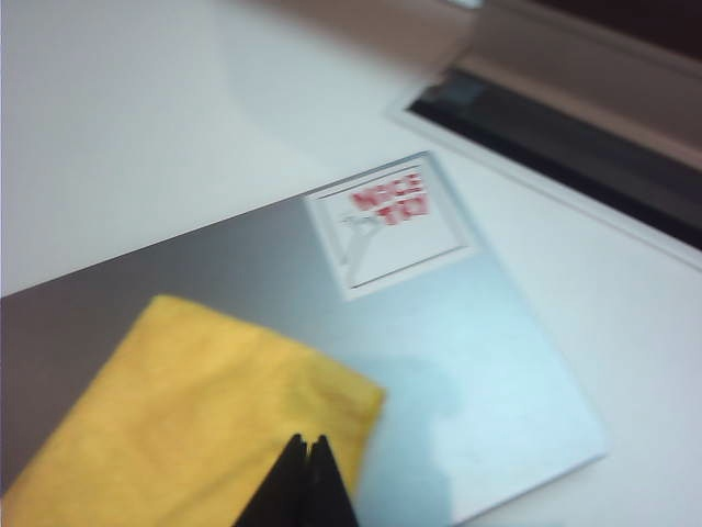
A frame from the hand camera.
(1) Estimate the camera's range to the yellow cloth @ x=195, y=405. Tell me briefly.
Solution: 25.4 centimeters from the camera.
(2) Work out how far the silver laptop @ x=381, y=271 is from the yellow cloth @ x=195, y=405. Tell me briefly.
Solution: 13.0 centimeters or so.
